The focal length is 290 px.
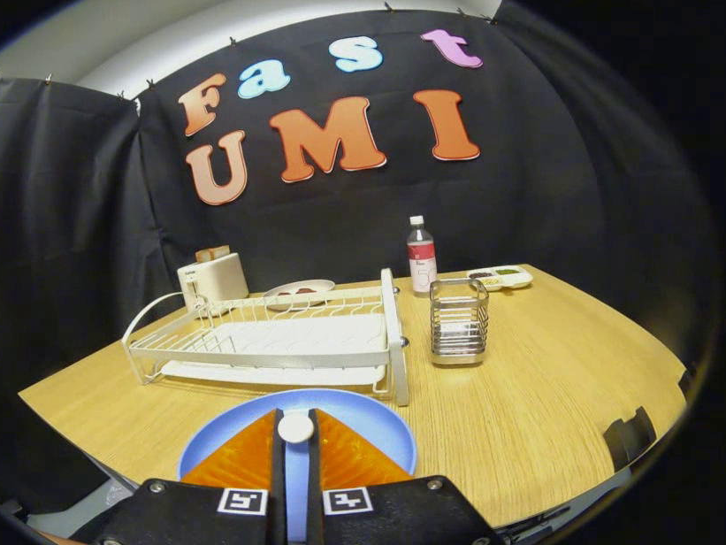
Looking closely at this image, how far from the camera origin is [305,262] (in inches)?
37.44

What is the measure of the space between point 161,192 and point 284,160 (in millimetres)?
556

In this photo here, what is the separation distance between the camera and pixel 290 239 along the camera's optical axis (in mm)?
940

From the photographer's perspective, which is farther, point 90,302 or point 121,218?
point 121,218

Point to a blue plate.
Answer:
[379,425]

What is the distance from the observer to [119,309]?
0.806 meters

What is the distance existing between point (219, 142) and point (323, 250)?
0.616m

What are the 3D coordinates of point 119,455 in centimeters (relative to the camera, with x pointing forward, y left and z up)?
(16.3, 24.7, -22.7)

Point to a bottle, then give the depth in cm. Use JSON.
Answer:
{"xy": [420, 257], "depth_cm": 61.0}

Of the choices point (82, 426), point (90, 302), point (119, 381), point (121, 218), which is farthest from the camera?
point (121, 218)

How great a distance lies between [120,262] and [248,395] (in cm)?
96.9

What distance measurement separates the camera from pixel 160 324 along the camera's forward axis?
2.167 ft

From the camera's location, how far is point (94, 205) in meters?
0.720

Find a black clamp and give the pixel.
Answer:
(631, 433)

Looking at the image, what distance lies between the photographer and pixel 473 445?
19.6cm

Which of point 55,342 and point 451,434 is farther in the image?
point 55,342

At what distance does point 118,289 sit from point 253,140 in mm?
830

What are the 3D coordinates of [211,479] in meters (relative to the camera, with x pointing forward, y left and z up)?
(0.065, 0.047, -0.083)

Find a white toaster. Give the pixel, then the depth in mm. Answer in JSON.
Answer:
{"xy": [212, 275], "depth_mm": 645}

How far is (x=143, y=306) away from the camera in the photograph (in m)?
0.884

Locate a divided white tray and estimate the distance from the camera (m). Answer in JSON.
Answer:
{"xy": [500, 275], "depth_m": 0.648}

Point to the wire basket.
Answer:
[459, 321]

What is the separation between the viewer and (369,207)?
34.71 inches
